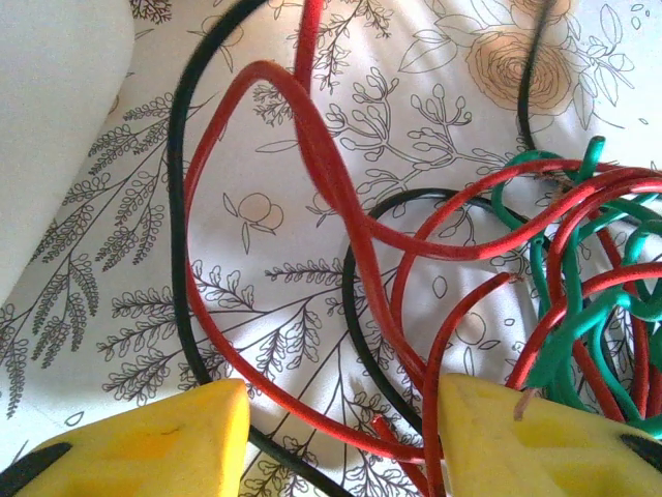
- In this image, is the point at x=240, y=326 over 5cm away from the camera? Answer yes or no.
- Yes
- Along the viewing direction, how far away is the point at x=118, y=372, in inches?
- 3.9in
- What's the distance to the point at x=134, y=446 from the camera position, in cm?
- 7.1cm
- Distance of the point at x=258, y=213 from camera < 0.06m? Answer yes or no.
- No
